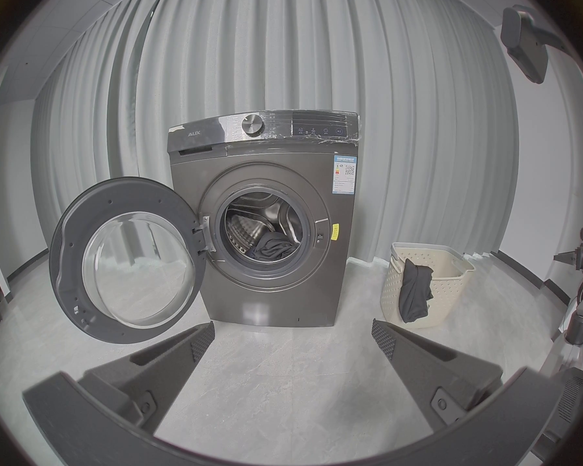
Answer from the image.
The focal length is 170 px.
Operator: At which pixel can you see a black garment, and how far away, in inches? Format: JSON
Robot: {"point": [414, 290], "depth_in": 20.7}
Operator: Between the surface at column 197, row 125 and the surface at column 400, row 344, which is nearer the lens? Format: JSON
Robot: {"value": "surface at column 400, row 344"}
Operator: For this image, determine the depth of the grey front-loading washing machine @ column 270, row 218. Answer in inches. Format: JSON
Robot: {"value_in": 33.1}
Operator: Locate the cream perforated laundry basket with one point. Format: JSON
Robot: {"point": [442, 280]}
